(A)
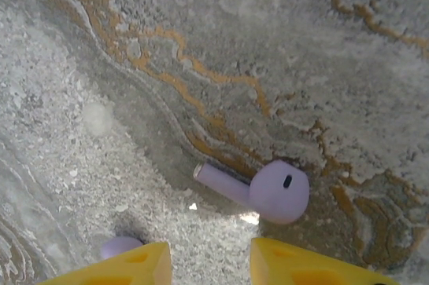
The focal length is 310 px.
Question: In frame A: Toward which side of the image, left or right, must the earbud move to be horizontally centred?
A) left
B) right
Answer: B

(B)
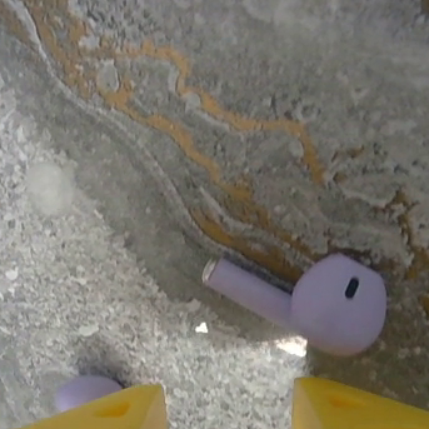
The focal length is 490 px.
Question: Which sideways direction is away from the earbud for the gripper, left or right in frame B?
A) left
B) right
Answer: B

